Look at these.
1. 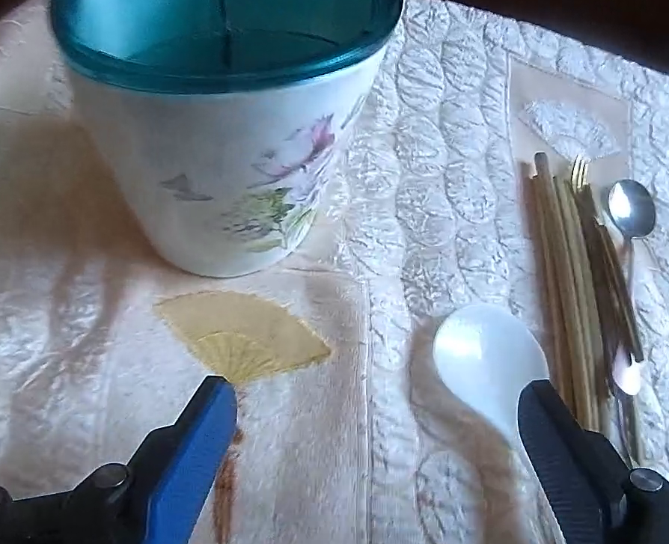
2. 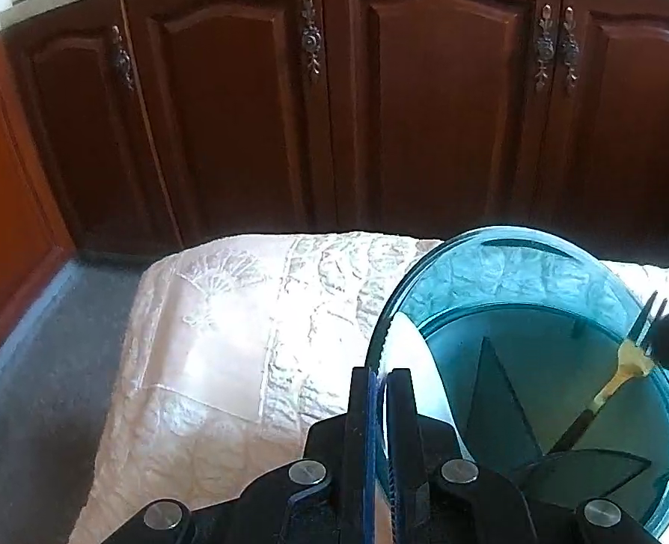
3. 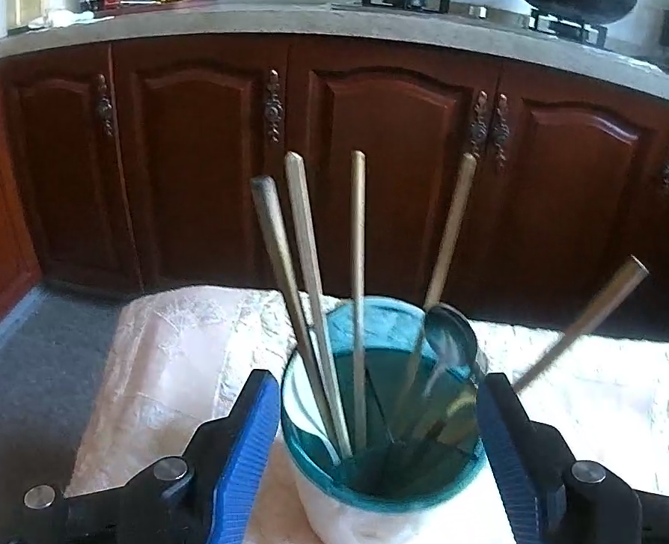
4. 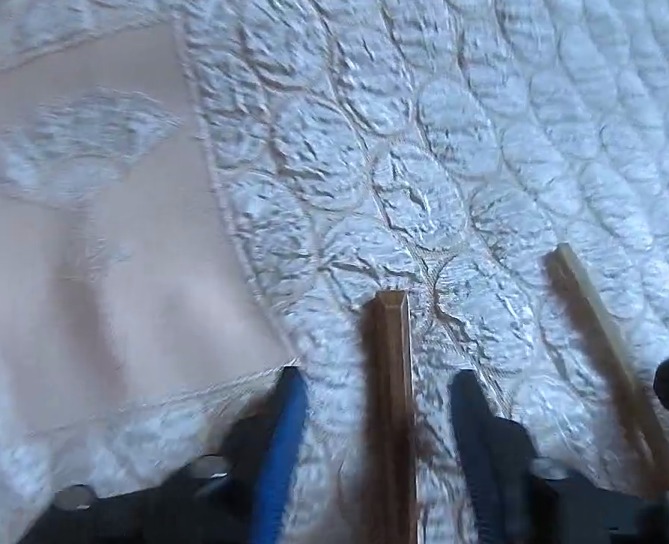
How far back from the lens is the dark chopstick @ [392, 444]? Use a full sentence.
The distance from the camera to the dark chopstick @ [392, 444] comes out to 12.6 centimetres.
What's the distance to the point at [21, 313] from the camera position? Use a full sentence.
The distance from the camera to the point at [21, 313] comes out to 12.9 centimetres.
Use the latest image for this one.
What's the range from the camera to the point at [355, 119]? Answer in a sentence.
The range from the camera to the point at [355, 119] is 16.0 centimetres.
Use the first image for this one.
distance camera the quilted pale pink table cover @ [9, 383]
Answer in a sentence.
The quilted pale pink table cover @ [9, 383] appears at a camera distance of 15.4 centimetres.
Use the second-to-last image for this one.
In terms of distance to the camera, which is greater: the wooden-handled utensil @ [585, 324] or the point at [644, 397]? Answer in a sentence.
In terms of distance to the camera, between the wooden-handled utensil @ [585, 324] and the point at [644, 397] the larger belongs to the point at [644, 397].
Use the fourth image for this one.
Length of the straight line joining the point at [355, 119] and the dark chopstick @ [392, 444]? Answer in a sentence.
The estimated distance from the dark chopstick @ [392, 444] to the point at [355, 119] is 11.0 centimetres.
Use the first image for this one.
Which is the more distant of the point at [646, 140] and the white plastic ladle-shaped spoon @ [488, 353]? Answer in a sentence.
Ranking the point at [646, 140] and the white plastic ladle-shaped spoon @ [488, 353] by depth, the farther comes out as the point at [646, 140].
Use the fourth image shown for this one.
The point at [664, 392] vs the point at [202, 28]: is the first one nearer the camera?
Yes
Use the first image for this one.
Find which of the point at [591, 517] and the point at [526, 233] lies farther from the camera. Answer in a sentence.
Comparing how far the point at [591, 517] and the point at [526, 233] are from the camera, the farther is the point at [526, 233].
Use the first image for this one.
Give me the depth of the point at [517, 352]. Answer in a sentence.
Relative to the camera, the point at [517, 352] sits at a depth of 19.4 centimetres.
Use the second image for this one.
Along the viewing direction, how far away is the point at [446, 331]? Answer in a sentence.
The distance between the lens and the point at [446, 331] is 17.2 centimetres.
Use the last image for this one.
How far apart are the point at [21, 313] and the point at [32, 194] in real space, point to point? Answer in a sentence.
The 3D distance between the point at [21, 313] and the point at [32, 194] comes to 4.1 centimetres.
